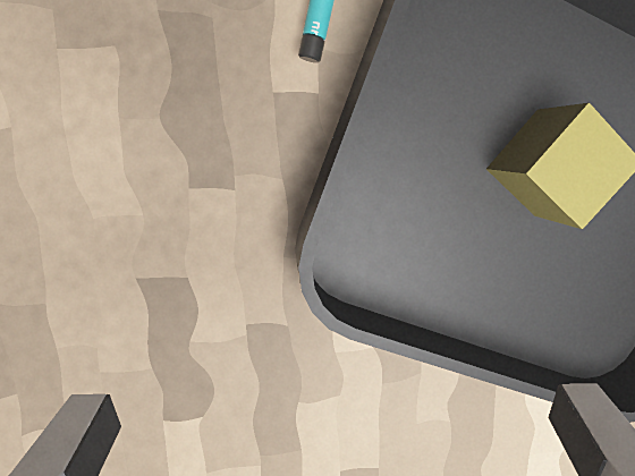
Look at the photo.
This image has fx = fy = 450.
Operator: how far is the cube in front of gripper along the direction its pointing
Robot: About 15.0 cm, forward only.
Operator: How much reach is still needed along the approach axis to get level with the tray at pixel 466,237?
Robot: Around 17.7 cm to go.
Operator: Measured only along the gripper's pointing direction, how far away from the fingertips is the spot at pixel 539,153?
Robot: About 15.4 cm.
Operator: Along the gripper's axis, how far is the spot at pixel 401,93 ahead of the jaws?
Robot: Approx. 19.6 cm.
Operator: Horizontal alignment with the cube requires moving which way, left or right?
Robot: That's right.
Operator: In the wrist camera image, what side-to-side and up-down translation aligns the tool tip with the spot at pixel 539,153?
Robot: Translate 10.7 cm to the right and 0.8 cm up.
